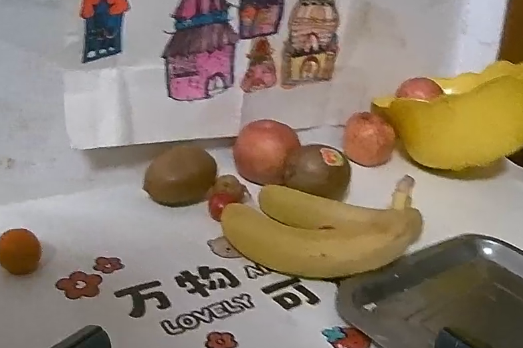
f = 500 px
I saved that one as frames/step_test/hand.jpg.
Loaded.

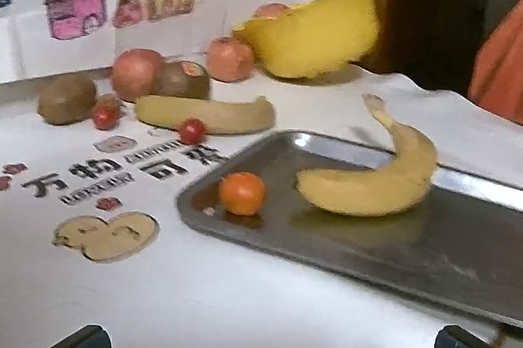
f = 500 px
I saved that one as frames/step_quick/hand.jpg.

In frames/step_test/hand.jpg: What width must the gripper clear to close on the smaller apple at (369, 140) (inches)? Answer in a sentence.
It measures about 2.4 in.
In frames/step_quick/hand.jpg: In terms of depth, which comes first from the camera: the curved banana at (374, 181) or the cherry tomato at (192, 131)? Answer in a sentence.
The curved banana is the nearer one.
